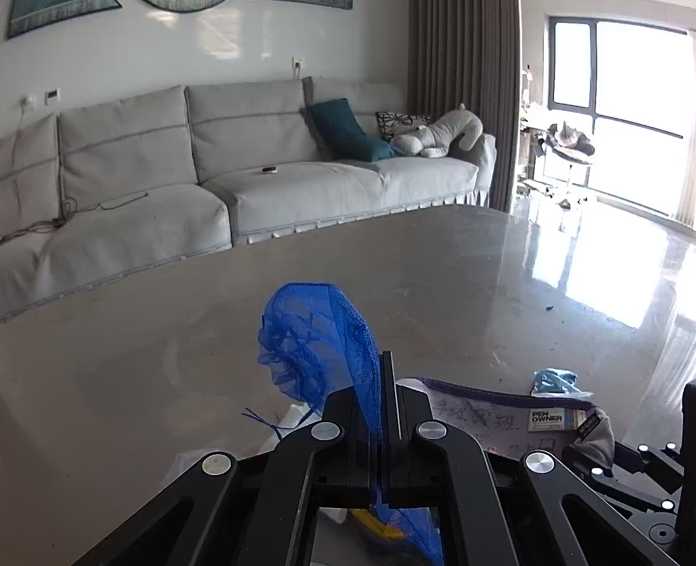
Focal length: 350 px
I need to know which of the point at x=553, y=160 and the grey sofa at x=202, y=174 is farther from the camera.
The point at x=553, y=160.
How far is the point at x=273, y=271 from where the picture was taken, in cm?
56.8 centimetres.
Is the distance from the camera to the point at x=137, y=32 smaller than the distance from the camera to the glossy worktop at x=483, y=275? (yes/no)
No.
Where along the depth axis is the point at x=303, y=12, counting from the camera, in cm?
172.4 centimetres.
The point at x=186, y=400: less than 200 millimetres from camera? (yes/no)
No.
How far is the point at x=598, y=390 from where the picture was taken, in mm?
296 millimetres.
